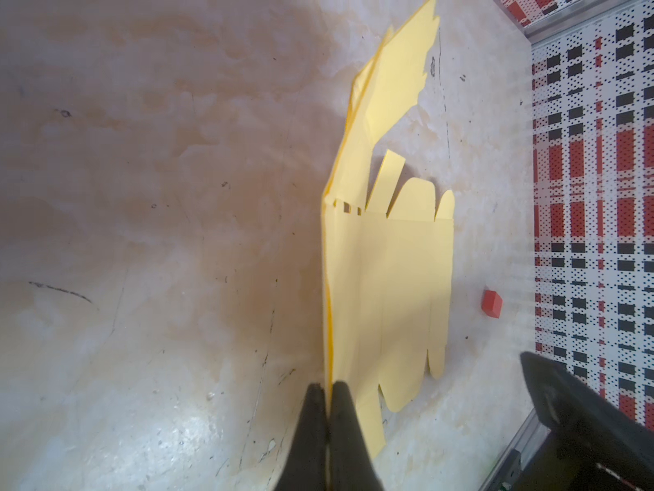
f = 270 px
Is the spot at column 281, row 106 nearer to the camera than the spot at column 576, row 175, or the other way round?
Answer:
The spot at column 281, row 106.
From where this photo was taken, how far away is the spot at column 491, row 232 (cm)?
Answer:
43.5 centimeters.
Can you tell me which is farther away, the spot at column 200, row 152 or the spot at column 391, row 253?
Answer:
The spot at column 391, row 253.
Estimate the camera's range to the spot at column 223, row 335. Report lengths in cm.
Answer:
17.6 centimeters.
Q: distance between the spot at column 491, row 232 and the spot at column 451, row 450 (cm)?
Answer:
29.6 centimeters.
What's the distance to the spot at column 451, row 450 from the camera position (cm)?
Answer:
36.6 centimeters.
